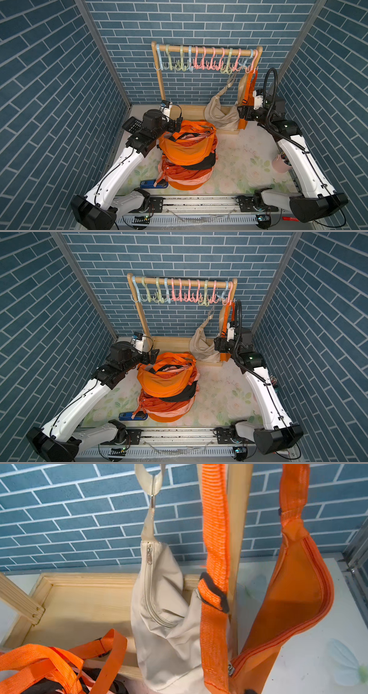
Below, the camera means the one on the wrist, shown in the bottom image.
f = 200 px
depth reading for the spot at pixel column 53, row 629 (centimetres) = 50.8
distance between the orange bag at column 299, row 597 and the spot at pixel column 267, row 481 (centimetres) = 23.7
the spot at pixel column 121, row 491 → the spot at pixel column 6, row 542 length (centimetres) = 45.1
